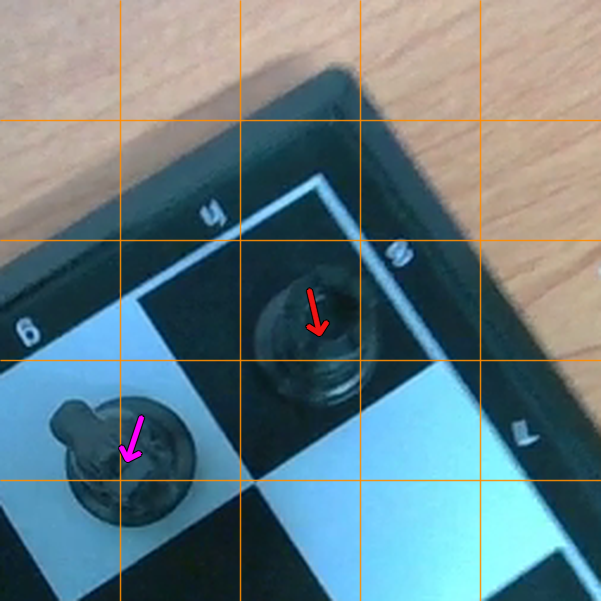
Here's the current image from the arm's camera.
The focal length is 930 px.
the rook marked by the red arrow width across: 1.8 cm.
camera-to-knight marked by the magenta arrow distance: 10.2 cm.
